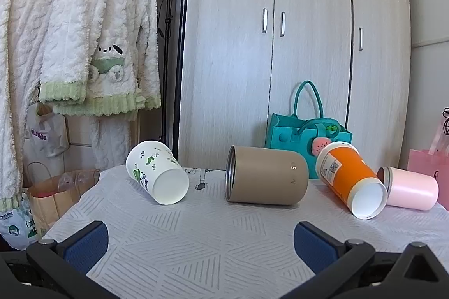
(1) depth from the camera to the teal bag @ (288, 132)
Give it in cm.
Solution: Roughly 90.8cm.
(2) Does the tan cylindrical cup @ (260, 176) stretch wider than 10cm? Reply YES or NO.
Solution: NO
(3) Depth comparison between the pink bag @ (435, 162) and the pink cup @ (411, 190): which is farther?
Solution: The pink bag is farther.
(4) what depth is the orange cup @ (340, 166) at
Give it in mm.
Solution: 402mm.
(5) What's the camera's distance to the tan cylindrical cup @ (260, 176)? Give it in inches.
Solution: It's 14.1in away.
